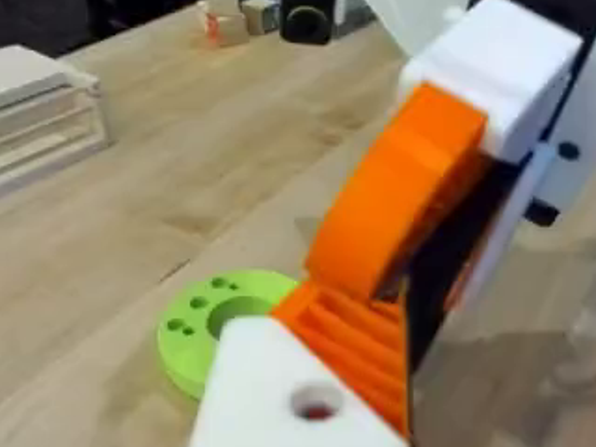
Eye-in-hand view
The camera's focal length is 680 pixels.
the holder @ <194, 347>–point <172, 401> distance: 2.9 centimetres
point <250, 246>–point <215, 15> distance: 33.9 centimetres
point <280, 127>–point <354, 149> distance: 7.1 centimetres
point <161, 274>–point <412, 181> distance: 31.4 centimetres
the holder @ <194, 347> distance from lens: 36.1 centimetres
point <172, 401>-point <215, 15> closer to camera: Point <172, 401>
